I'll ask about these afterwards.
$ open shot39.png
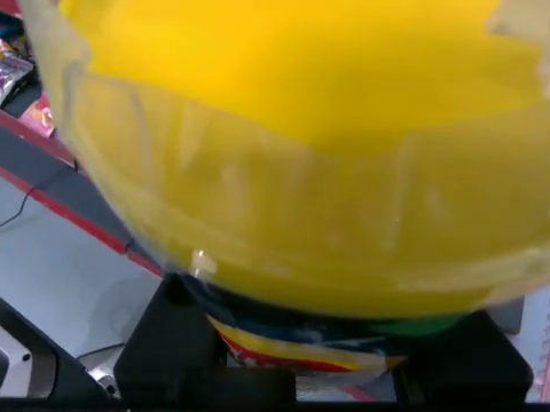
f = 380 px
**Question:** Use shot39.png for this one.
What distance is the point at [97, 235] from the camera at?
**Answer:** 119.4 cm.

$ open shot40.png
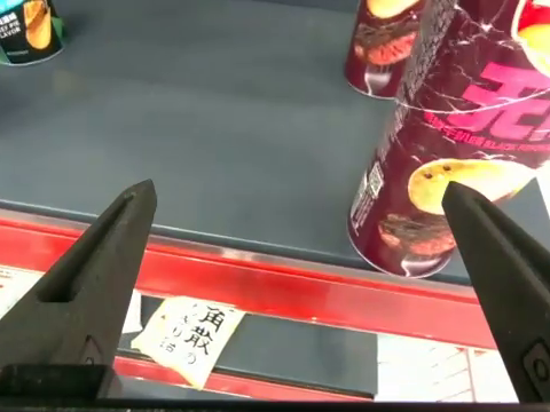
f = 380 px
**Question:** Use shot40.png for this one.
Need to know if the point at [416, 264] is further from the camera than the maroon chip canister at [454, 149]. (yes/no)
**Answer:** Yes.

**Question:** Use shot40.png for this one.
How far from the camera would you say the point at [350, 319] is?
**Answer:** 23.1 cm.

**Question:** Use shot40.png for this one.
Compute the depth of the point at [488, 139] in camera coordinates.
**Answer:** 12.7 cm.

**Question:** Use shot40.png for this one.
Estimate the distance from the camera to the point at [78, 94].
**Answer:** 28.7 cm.

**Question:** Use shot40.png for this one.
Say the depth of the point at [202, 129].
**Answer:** 27.2 cm.

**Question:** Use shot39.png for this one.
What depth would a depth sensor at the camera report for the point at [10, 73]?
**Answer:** 95.0 cm.

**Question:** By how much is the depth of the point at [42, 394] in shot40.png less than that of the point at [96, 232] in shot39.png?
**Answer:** 113.1 cm.

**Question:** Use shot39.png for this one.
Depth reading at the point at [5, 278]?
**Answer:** 119.8 cm.

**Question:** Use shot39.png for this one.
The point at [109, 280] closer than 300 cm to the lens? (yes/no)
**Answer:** Yes.

